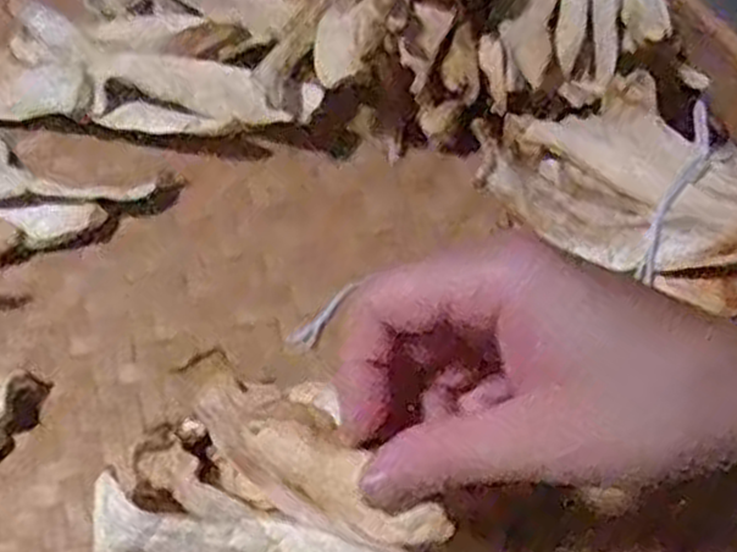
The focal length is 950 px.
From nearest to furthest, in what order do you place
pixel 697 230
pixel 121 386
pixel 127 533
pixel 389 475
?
1. pixel 389 475
2. pixel 127 533
3. pixel 697 230
4. pixel 121 386

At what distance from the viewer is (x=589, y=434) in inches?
9.83

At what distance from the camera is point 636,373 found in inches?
9.84

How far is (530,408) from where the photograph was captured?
256 millimetres

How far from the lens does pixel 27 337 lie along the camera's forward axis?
1.361 ft

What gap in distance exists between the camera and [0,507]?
381 mm

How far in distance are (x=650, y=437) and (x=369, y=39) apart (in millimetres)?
230

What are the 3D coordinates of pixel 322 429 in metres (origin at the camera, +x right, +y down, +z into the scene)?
(-0.013, 0.047, 0.291)

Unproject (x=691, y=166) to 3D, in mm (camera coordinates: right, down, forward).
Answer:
(132, -44, 383)

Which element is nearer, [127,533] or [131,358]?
[127,533]

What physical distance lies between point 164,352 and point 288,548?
0.420ft

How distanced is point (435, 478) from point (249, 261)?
0.621 ft

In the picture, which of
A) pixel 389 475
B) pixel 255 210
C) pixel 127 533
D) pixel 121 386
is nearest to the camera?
pixel 389 475

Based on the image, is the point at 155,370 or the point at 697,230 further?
the point at 155,370

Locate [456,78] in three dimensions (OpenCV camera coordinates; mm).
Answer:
(41, -88, 433)

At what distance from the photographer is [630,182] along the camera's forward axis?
1.255 ft

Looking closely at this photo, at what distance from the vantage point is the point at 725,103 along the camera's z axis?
0.454m

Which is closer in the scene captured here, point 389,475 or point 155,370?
point 389,475

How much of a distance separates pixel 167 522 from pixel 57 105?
23.4cm

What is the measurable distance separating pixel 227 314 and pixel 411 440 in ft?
0.547

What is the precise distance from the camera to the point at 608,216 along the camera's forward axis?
379 mm

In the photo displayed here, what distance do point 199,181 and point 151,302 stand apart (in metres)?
0.067

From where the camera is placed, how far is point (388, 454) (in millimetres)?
273
